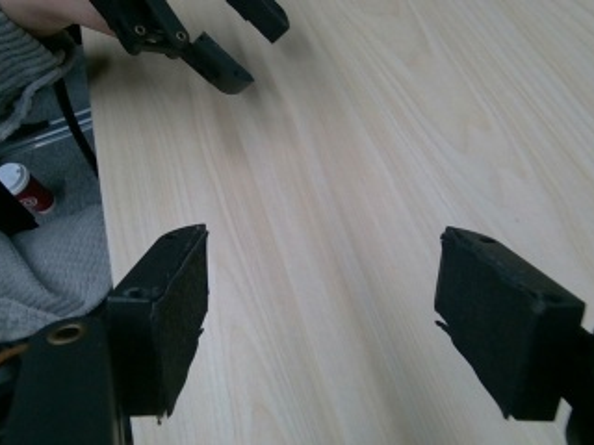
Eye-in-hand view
**Depth estimate for point (123, 323), please. Report lengths in mm. Just the number.**
67

**Point (286, 145) is how far from point (260, 264) (mm)? Just the number.**
85

**How far is point (69, 154) from point (123, 323) (mm)? Just the number.**
1227

**Give the 3D distance separating point (477, 193) and point (6, 228). Report lengths in mm. Just the number.**
504

**Give me the range from the camera to point (297, 52). Report lengths in mm. Just the number.**
307

**What's the distance from my viewpoint to point (6, 228) (mm)? Just the number.**
463

